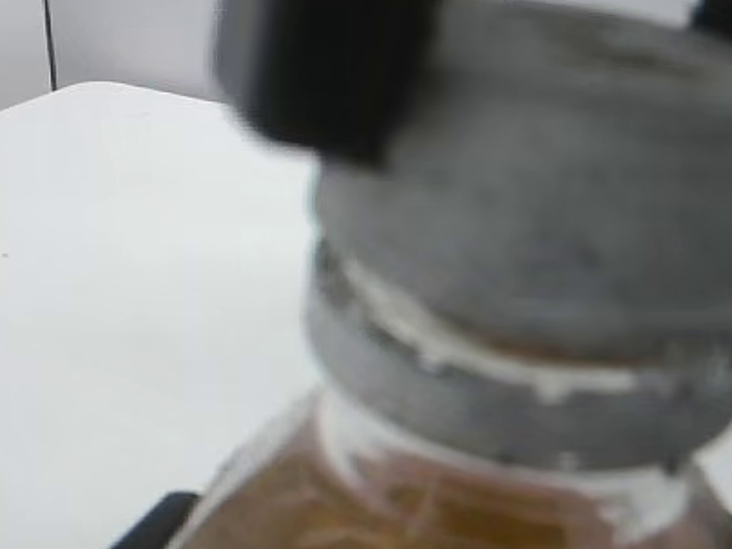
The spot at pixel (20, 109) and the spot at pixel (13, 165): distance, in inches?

3.8

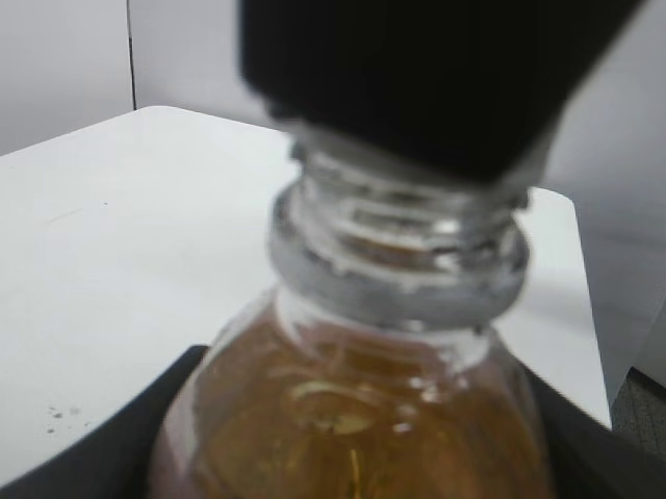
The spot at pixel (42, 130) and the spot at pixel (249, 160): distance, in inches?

10.3

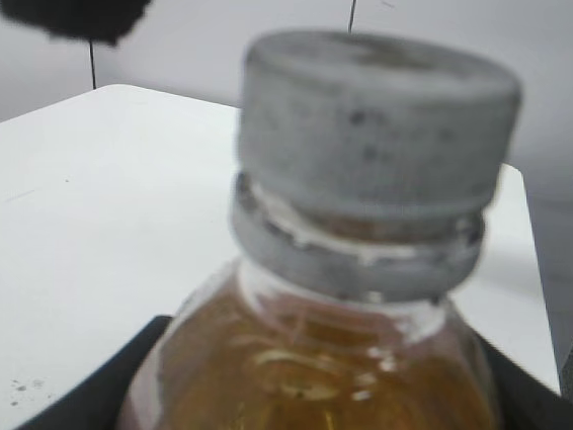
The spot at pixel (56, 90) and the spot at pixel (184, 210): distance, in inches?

14.8

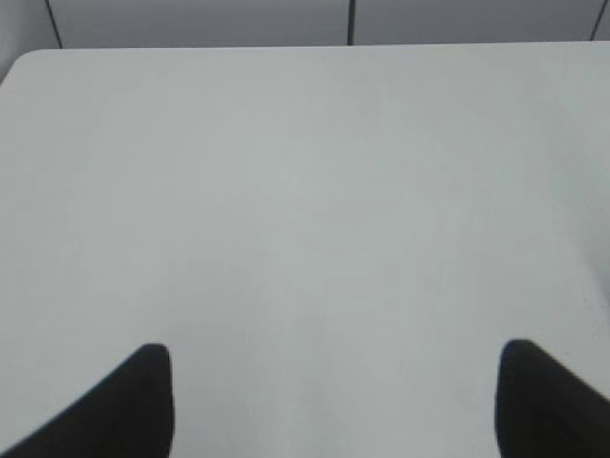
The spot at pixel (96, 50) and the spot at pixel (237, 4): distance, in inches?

6.4

